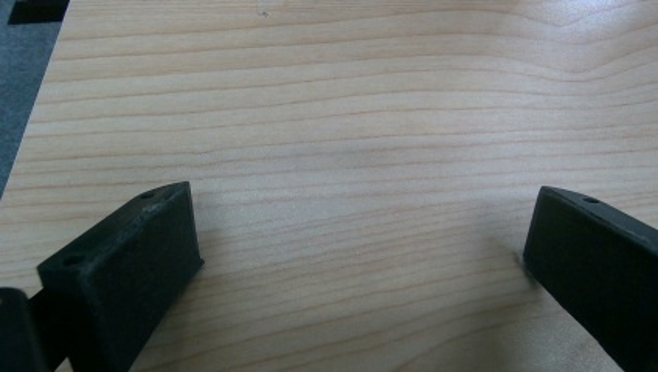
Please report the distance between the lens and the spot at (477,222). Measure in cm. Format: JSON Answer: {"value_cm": 10.7}
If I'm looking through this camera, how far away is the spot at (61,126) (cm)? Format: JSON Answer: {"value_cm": 12.1}
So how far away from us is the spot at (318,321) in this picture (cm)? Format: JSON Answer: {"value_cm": 9.5}
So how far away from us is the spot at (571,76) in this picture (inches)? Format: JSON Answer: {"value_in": 5.2}
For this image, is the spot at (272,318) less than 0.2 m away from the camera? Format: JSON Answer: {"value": true}
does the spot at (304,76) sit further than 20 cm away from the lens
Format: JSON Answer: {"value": false}
